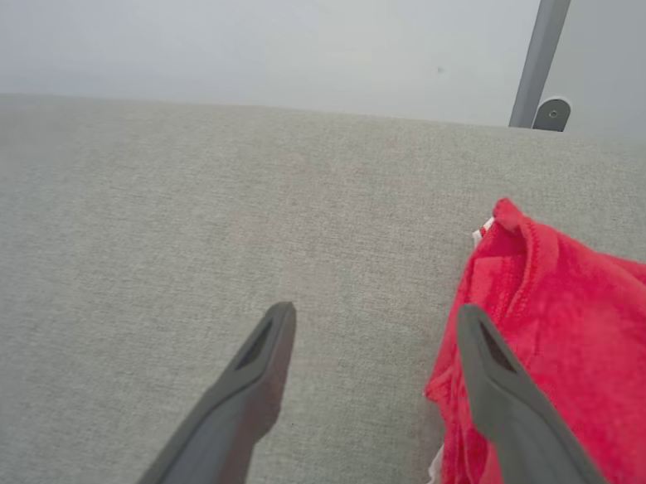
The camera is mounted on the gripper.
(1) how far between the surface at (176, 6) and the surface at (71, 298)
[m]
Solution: Estimated: 0.436m.
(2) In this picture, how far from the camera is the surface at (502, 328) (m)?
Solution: It's 0.177m away.
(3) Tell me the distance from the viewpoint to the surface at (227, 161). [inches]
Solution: Its depth is about 13.0in.
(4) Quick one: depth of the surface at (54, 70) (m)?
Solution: It's roughly 0.650m from the lens.
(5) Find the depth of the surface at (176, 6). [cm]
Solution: Approximately 53.5cm.
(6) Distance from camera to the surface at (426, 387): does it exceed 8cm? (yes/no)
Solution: yes
